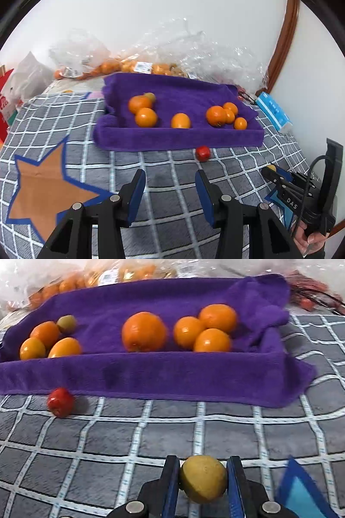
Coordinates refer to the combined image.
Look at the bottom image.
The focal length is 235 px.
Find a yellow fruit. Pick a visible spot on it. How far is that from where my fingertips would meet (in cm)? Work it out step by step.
Where the fingertips would meet: pixel (204, 468), depth ≈ 12.9 cm
Yellow fruit: pixel (203, 478), depth ≈ 10.3 cm
Ahead = object depth − fingertip depth = 10.3 − 12.9 = -2.6 cm
Right of the fingertips ≈ -0.1 cm
Down from the fingertips ≈ -0.2 cm
Total distance = √(ahead² + right² + down²) = √((-2.6)² + (-0.1)² + (-0.2)²) = 2.6 cm
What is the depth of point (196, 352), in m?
0.167
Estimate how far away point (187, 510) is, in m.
0.120
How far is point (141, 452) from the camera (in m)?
0.149
